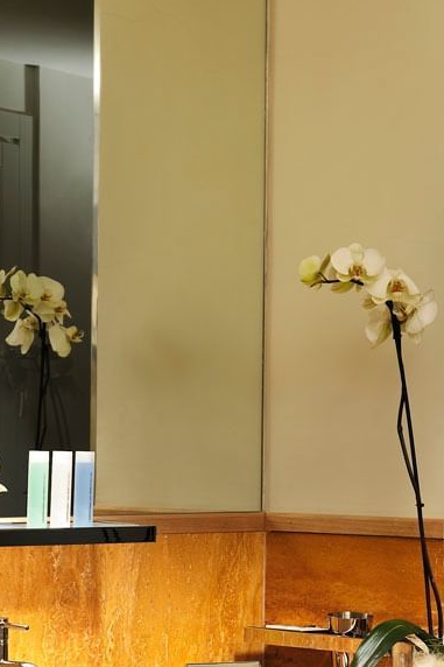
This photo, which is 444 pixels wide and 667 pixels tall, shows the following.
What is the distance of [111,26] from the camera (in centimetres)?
276

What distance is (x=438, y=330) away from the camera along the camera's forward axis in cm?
274

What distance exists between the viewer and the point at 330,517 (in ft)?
9.33

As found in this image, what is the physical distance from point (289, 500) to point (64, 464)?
494 mm

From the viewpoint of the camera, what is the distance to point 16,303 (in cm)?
256

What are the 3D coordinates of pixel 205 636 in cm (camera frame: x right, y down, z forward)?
(-3, 50, 284)

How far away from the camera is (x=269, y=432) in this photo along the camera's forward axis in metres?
2.95

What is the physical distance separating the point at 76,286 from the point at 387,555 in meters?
0.66

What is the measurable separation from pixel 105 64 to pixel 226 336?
0.50 metres

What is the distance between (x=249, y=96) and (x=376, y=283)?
0.53 m

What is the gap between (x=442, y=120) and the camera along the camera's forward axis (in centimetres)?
276

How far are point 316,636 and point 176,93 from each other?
0.91 meters

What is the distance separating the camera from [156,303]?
2.80m

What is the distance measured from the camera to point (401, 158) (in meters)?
2.81

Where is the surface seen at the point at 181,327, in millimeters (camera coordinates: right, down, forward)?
(-67, -10, 2841)

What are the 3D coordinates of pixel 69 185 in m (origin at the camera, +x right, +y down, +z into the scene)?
(-0.23, -0.23, 2.65)

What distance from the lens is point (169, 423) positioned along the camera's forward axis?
2.81m

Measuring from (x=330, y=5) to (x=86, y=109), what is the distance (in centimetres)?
49
